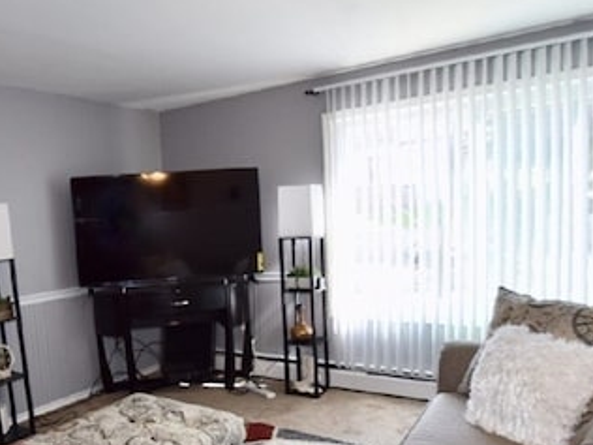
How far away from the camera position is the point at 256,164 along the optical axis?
4.61 m

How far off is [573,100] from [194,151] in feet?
9.11

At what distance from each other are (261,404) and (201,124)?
8.04ft

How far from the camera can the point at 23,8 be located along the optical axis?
2.41m

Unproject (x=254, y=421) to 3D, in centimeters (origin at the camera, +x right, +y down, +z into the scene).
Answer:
(-28, 129, 349)

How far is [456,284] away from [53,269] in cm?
286

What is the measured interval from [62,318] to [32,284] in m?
0.37

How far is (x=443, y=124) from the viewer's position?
3.93 m

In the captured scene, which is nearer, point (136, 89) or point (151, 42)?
point (151, 42)

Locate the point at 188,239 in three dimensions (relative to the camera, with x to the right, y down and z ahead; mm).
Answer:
(-849, 132, 4192)

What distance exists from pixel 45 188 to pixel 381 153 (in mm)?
2449

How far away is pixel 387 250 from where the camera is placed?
161 inches

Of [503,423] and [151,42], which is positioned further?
[151,42]

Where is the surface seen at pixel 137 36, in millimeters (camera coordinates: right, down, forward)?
(-877, -1010, 2985)

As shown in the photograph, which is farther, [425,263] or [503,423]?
[425,263]

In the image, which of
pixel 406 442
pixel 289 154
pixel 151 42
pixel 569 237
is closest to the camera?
pixel 406 442

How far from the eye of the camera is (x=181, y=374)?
13.7 ft

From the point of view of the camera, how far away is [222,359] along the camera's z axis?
4.66m

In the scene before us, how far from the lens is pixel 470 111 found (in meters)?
3.86

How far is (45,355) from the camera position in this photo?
12.3 ft

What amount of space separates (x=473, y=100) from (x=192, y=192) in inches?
78.2

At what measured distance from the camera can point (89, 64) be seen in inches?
133

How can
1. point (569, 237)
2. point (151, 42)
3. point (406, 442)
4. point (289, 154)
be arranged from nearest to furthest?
point (406, 442)
point (151, 42)
point (569, 237)
point (289, 154)
